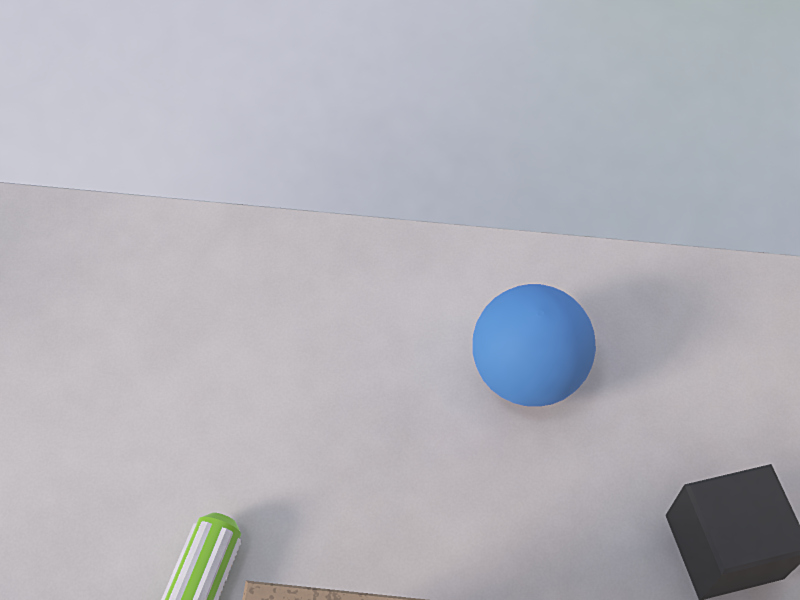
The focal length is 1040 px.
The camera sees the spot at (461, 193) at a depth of 130.5 cm.
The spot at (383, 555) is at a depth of 34.4 cm.
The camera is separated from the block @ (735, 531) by 31.8 cm.
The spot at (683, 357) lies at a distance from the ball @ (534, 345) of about 7.5 cm.
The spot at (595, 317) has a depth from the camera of 39.4 cm.
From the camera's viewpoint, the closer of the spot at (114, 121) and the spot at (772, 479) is the spot at (772, 479).
